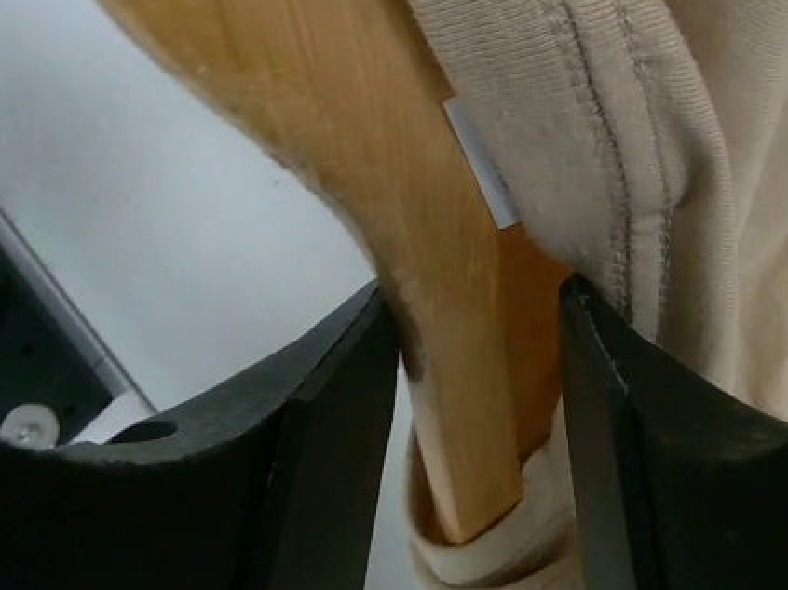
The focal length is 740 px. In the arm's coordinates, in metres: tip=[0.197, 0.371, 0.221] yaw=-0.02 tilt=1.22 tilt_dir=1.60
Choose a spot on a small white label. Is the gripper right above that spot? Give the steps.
Small white label: at (492, 187)
Where the gripper would land: (477, 291)
Gap right in the picture ≈ 0.008 m
Gap up in the picture ≈ 0.010 m
Picture right, in the arm's axes = (cos(yaw), sin(yaw)) = (cos(-0.02), sin(-0.02)) = (1.000, -0.020)
Picture up, in the arm's axes = (-sin(yaw), cos(yaw)) = (0.020, 1.000)
Move = gap right × picture right + gap up × picture up = 0.008 × (1.000, -0.020) + 0.010 × (0.020, 1.000) = (0.008, 0.010) m
Target = tip + move = (0.197, 0.371) + (0.008, 0.010) = (0.205, 0.381) m
Length of the move = √(0.008² + 0.010²) = 0.013 m
Lined up (within 0.02 m)? 0.013 < 0.02, so yes
